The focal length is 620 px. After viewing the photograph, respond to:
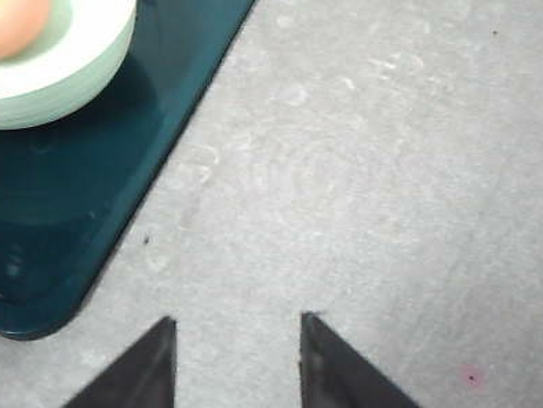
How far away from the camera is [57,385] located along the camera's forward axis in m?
0.263

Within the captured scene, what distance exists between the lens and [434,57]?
363 mm

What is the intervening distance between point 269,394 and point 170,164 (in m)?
0.125

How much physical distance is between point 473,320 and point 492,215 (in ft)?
0.186

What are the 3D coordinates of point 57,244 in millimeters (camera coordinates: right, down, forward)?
(-101, 19, 290)

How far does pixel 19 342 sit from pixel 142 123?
0.410ft

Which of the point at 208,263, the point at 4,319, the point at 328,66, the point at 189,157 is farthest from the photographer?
the point at 328,66

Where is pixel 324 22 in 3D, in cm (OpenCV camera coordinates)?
(3.2, -10.9, 37.3)

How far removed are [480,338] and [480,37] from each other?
0.182 metres

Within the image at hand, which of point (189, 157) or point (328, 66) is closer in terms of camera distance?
point (189, 157)

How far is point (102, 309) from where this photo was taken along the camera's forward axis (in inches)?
11.05

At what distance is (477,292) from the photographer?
29.4 centimetres

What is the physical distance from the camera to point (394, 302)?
29.0 centimetres

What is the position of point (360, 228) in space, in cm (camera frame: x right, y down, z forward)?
(4.3, 1.2, 30.7)

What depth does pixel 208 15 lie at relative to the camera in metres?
0.367

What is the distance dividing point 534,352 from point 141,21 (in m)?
0.271

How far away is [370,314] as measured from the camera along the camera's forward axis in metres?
0.286

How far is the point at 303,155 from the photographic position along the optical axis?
1.072ft

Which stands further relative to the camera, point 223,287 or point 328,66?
point 328,66

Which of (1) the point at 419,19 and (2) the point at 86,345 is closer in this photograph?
(2) the point at 86,345

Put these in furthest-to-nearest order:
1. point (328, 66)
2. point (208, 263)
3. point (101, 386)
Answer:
point (328, 66), point (208, 263), point (101, 386)

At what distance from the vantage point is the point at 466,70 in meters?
0.359

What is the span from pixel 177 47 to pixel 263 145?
0.268 feet
